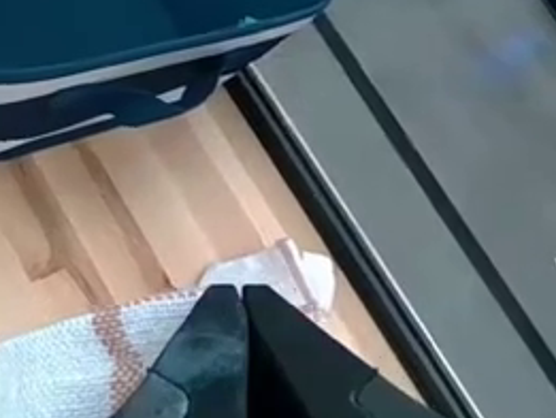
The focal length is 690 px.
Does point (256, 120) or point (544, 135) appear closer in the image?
point (256, 120)

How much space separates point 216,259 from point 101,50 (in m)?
0.177

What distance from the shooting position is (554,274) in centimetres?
202.6

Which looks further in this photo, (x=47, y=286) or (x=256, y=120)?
(x=256, y=120)

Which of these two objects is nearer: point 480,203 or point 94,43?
point 94,43

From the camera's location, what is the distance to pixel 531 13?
263.1 cm

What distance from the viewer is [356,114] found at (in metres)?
1.877

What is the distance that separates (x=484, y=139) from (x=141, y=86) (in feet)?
6.109

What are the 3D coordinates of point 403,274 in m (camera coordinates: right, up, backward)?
(0.290, -0.155, -1.713)

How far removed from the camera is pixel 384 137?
189.6 cm

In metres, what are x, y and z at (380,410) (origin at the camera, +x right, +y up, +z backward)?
(0.010, -0.020, -0.072)

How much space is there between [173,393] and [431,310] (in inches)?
66.64

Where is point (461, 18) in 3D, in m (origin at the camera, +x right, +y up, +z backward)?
(0.584, 0.620, -2.374)

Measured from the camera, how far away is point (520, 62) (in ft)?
7.989

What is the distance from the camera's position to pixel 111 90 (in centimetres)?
38.7

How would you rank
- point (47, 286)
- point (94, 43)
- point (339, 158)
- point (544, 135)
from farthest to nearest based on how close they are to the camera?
point (544, 135)
point (339, 158)
point (94, 43)
point (47, 286)

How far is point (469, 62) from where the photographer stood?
2273mm

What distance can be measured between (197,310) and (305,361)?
0.071ft

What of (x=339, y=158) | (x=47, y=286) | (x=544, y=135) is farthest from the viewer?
(x=544, y=135)

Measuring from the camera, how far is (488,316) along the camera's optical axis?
71.02 inches

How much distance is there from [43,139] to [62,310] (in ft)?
0.356

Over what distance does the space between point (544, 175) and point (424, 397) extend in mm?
1828

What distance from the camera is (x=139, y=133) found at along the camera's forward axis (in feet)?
1.659
